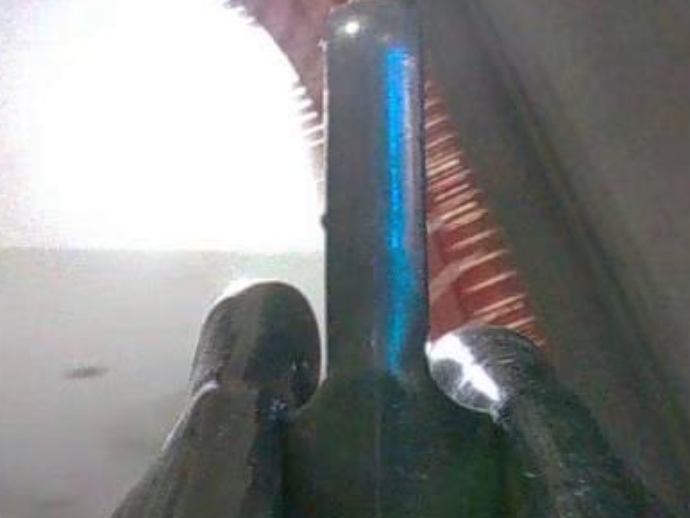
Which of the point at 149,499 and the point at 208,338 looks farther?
the point at 208,338

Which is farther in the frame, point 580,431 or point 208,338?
point 208,338

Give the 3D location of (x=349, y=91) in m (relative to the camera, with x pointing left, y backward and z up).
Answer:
(0.000, -0.085, 0.019)

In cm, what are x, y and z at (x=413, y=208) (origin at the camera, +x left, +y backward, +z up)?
(-0.8, -8.2, 0.6)

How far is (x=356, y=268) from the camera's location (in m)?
0.078

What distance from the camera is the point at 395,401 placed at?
7.2 centimetres

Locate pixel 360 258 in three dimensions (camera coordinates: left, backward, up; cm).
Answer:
(-0.2, -7.9, 0.0)

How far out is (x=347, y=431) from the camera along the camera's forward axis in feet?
0.233

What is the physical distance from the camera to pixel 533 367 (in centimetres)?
8.2

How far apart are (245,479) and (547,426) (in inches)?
1.16

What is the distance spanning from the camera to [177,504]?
5.9 centimetres

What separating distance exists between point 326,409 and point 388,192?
0.025 metres

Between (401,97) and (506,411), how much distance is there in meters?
0.037

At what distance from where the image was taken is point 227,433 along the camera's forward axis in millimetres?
68

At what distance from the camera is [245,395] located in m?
0.074

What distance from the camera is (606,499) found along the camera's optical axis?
61mm

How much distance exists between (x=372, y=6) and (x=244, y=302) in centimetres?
3.9

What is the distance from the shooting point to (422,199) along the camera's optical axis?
0.276 ft

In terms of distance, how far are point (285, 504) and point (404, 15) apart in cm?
5.7

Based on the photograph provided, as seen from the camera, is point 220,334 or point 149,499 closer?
point 149,499
